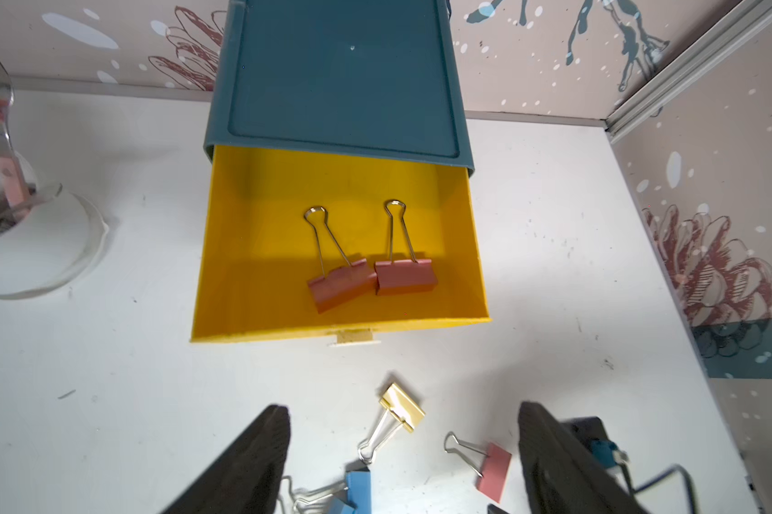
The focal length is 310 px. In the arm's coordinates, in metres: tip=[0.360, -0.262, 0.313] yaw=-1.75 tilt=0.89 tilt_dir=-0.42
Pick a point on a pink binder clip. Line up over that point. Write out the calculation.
Pink binder clip: at (405, 275)
Where the gripper would land: (334, 387)
Error right in the image ≈ 0.040 m
Error up in the image ≈ 0.083 m
Image right, in the arm's axes = (cos(yaw), sin(yaw)) = (cos(-1.75), sin(-1.75)) = (-0.178, -0.984)
Image up, in the arm's axes = (-sin(yaw), cos(yaw)) = (0.984, -0.178)
Move = error right × image right + error up × image up = 0.040 × (-0.178, -0.984) + 0.083 × (0.984, -0.178) = (0.075, -0.054) m
New position = tip + move = (0.360, -0.262) + (0.075, -0.054) = (0.435, -0.316) m
Distance to move = √(0.075² + (-0.054)²) = 0.092 m
Lined up before moving (within 0.02 m)? 0.092 ≥ 0.02, so no
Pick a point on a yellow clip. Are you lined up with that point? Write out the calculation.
Yellow clip: at (396, 402)
Where the gripper would land: (334, 387)
Error right in the image ≈ 0.073 m
Error up in the image ≈ -0.015 m
Image right, in the arm's axes = (cos(yaw), sin(yaw)) = (cos(-1.75), sin(-1.75)) = (-0.178, -0.984)
Image up, in the arm's axes = (-sin(yaw), cos(yaw)) = (0.984, -0.178)
Move = error right × image right + error up × image up = 0.073 × (-0.178, -0.984) + (-0.015) × (0.984, -0.178) = (-0.028, -0.069) m
New position = tip + move = (0.360, -0.262) + (-0.028, -0.069) = (0.332, -0.331) m
Distance to move = √((-0.028)² + (-0.069)²) = 0.074 m
Lined up (within 0.02 m)? 0.074 ≥ 0.02, so no
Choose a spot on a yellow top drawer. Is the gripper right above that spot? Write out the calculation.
Yellow top drawer: at (260, 260)
Where the gripper would land: (334, 387)
Error right in the image ≈ -0.075 m
Error up in the image ≈ 0.091 m
Image right, in the arm's axes = (cos(yaw), sin(yaw)) = (cos(-1.75), sin(-1.75)) = (-0.178, -0.984)
Image up, in the arm's axes = (-sin(yaw), cos(yaw)) = (0.984, -0.178)
Move = error right × image right + error up × image up = -0.075 × (-0.178, -0.984) + 0.091 × (0.984, -0.178) = (0.103, 0.058) m
New position = tip + move = (0.360, -0.262) + (0.103, 0.058) = (0.463, -0.204) m
Distance to move = √(0.103² + 0.058²) = 0.118 m
Lined up (within 0.02 m)? 0.118 ≥ 0.02, so no
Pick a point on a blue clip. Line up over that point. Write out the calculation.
Blue clip: at (357, 478)
Where the gripper would land: (334, 387)
Error right in the image ≈ 0.030 m
Error up in the image ≈ -0.083 m
Image right, in the arm's axes = (cos(yaw), sin(yaw)) = (cos(-1.75), sin(-1.75)) = (-0.178, -0.984)
Image up, in the arm's axes = (-sin(yaw), cos(yaw)) = (0.984, -0.178)
Move = error right × image right + error up × image up = 0.030 × (-0.178, -0.984) + (-0.083) × (0.984, -0.178) = (-0.087, -0.015) m
New position = tip + move = (0.360, -0.262) + (-0.087, -0.015) = (0.273, -0.277) m
Distance to move = √((-0.087)² + (-0.015)²) = 0.088 m
Lined up before moving (within 0.02 m)? 0.088 ≥ 0.02, so no
